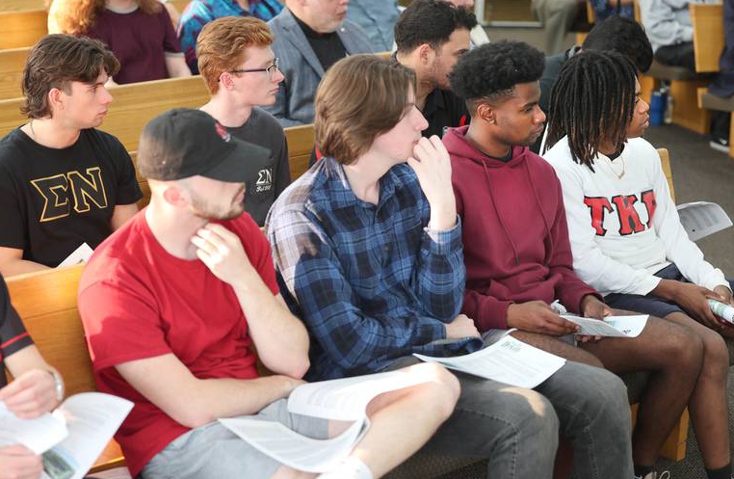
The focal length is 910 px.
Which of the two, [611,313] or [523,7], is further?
[523,7]

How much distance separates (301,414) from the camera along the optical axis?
1.80 m

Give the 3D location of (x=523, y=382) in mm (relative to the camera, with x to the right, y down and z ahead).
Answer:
(341, 310, 1979)

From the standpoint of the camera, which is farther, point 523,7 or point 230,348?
point 523,7

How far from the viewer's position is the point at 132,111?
10.4 feet

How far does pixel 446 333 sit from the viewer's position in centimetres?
211

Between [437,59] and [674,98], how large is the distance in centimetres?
350

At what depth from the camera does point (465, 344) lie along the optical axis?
7.06ft

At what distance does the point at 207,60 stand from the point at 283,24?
80 cm

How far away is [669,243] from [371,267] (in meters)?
1.07

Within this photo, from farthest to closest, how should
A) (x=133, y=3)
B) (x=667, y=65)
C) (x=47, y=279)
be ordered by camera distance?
(x=667, y=65) > (x=133, y=3) > (x=47, y=279)

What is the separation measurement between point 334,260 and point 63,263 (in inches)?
31.6

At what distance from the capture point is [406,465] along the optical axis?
75.8 inches

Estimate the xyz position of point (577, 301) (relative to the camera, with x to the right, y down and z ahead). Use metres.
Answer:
(0.55, 0.16, 2.39)

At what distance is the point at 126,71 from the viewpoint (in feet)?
12.6

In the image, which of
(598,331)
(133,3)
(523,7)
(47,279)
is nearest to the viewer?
(47,279)

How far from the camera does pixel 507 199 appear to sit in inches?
93.0

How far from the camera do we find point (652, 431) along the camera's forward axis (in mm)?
2321

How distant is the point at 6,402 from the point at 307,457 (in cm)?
53

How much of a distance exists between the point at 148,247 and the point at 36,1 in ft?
12.5

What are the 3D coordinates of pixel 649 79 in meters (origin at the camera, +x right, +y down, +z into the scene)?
(1.95, -1.10, 6.27)

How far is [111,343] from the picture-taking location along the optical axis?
165 centimetres

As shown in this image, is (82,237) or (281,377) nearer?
(281,377)
